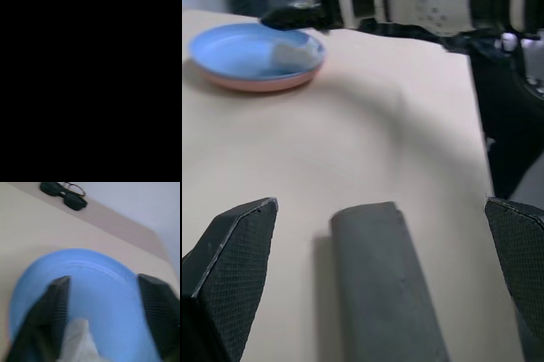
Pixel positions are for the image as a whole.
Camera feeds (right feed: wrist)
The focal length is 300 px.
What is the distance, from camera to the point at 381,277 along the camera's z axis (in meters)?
0.20

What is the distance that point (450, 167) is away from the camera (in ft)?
1.11

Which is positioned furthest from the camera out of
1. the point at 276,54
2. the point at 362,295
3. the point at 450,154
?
the point at 276,54

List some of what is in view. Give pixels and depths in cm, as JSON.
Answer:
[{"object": "case", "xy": [380, 286], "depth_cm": 19.2}]

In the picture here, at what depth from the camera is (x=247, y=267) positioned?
0.246 feet

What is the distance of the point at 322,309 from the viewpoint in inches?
8.17

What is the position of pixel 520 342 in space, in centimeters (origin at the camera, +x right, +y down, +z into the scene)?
(10.8, 11.2, 20.6)

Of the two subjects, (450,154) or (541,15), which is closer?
(541,15)

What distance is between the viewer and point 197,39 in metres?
0.45

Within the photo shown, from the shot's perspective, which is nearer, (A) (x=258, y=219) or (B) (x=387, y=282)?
(A) (x=258, y=219)

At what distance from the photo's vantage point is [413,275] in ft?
0.66

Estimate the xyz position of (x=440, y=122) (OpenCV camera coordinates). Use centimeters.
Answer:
(10.4, -8.0, 40.3)

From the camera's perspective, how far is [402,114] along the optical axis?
406mm

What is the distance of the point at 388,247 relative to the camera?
21.4cm

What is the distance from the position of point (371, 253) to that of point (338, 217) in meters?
0.04

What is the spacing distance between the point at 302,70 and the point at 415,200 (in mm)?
281

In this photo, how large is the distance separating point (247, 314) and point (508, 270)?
2.88 inches
